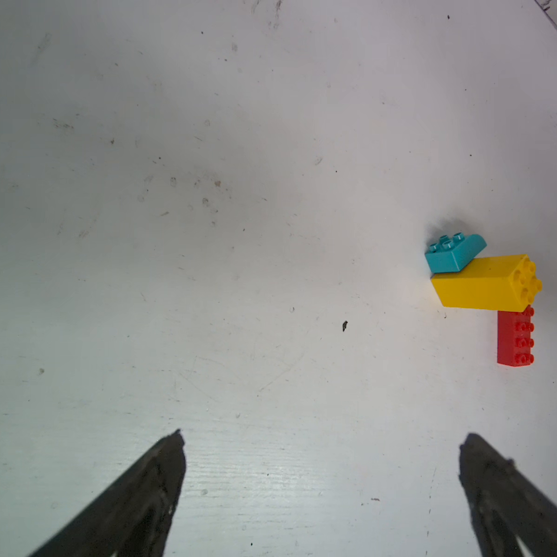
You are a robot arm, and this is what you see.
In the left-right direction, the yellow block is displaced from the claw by 0.14 meters right.
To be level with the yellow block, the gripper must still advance 0.16 meters.
